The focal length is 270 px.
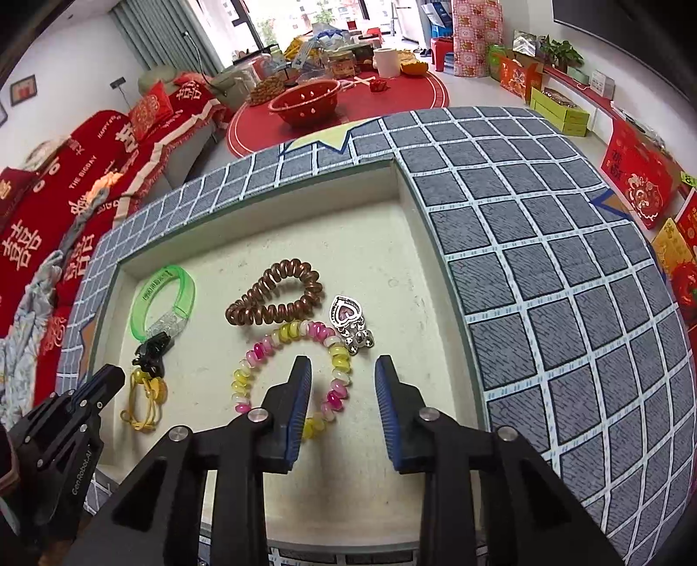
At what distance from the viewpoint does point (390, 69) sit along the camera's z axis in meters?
0.594

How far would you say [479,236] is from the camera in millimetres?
158

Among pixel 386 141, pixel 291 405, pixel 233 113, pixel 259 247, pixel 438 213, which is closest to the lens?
pixel 291 405

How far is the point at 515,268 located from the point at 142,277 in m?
0.337

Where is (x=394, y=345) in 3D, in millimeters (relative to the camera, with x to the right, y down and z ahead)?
(29, 26, 140)

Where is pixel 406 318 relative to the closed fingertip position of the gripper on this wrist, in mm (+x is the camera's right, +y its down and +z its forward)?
(35, -25, 16)

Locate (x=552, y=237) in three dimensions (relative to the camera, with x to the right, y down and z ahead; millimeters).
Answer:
(148, -43, 142)

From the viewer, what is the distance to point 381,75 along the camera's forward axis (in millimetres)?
622

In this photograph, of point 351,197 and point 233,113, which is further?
point 233,113

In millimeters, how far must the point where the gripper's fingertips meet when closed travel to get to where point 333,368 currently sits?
13

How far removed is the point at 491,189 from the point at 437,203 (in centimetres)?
5.0

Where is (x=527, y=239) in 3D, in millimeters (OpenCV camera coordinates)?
(126, -39, 147)

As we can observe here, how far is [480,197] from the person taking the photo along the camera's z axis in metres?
0.172

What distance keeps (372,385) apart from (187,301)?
0.499ft

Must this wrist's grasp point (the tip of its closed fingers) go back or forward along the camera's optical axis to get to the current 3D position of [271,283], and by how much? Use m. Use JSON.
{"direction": "forward", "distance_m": 0.035}

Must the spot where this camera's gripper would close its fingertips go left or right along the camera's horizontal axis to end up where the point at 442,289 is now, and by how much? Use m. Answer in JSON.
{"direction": "right", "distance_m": 0.048}

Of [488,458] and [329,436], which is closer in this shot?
[488,458]

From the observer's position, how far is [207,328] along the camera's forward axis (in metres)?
0.177

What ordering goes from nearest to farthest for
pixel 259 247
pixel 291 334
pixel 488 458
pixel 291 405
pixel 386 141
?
1. pixel 488 458
2. pixel 291 405
3. pixel 291 334
4. pixel 259 247
5. pixel 386 141

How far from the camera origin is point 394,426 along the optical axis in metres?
0.077

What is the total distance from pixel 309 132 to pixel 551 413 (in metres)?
0.632

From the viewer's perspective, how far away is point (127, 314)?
218mm

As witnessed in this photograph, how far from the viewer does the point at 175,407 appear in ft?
0.503

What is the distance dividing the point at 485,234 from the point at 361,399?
0.429 ft

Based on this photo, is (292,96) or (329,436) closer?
(329,436)

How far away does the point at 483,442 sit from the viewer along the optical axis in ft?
0.216

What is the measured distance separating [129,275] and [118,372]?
0.408 ft
